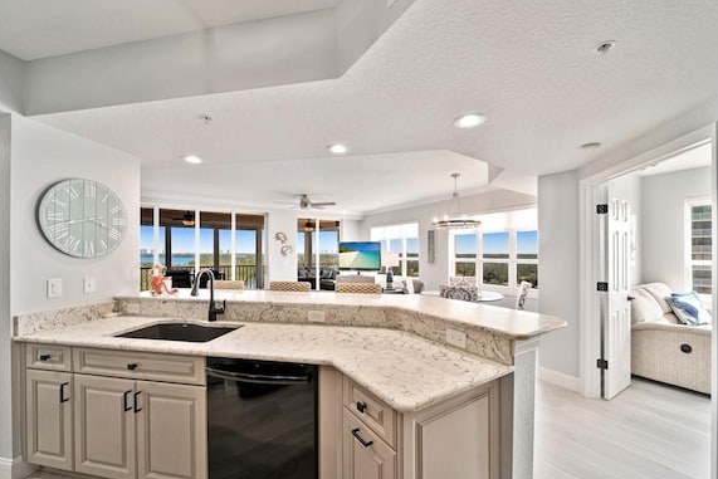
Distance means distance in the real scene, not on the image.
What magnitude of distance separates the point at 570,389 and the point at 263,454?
125 inches

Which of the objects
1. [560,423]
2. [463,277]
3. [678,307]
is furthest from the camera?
[463,277]

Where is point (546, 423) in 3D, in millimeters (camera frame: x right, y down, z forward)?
(1555, 1528, 2638)

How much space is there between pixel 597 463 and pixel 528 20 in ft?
8.80

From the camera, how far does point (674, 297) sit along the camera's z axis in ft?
12.2

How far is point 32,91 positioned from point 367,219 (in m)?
7.53

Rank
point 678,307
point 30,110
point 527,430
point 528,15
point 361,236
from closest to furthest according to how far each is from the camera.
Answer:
point 528,15 → point 527,430 → point 30,110 → point 678,307 → point 361,236

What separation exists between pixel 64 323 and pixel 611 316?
4594 mm

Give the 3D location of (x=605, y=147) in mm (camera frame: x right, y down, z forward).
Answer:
(1997, -742, 2639)

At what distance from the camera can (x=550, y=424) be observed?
2.62 meters

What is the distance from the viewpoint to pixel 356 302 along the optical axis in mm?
2327

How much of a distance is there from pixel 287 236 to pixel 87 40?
614 cm

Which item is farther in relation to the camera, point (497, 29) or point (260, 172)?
point (260, 172)

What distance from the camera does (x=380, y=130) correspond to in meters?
2.17

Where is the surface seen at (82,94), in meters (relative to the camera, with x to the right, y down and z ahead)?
(-1.63, -0.85, 1.87)

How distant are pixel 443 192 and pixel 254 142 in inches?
179

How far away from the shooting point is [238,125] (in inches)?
81.8

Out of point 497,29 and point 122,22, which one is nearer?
point 497,29

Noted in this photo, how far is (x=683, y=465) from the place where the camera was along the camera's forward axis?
2.12 meters

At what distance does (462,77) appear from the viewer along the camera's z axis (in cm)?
153

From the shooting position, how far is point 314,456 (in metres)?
1.55

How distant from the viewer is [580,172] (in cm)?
324

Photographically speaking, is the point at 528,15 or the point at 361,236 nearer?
the point at 528,15
